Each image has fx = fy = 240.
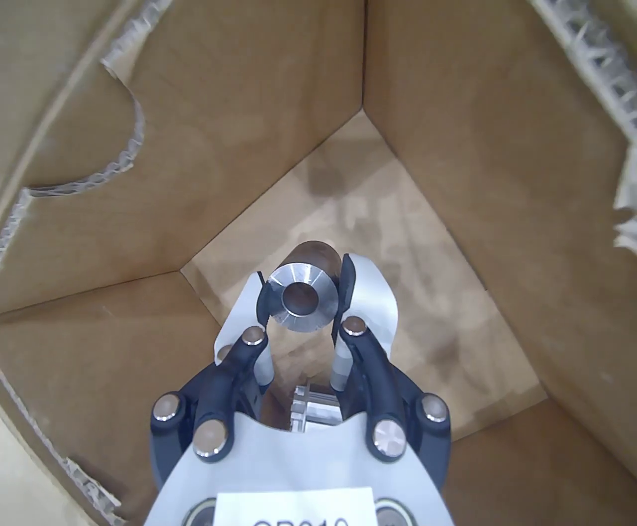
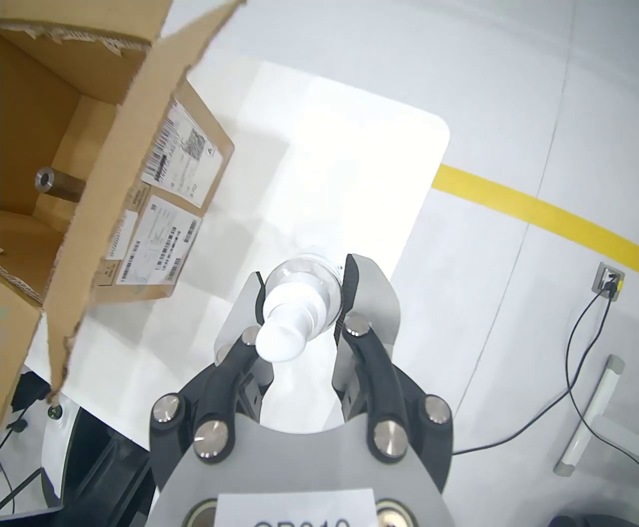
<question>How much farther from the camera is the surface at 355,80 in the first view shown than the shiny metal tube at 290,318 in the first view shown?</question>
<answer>0.021 m</answer>
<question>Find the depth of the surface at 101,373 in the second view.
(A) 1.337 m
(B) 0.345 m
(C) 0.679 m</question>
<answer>(B)</answer>
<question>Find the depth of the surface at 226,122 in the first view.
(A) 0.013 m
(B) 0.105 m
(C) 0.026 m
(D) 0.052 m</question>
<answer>(B)</answer>
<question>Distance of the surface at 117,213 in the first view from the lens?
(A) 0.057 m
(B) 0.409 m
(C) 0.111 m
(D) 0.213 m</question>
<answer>(C)</answer>
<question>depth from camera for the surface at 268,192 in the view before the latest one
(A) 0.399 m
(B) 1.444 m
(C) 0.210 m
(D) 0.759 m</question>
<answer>(C)</answer>
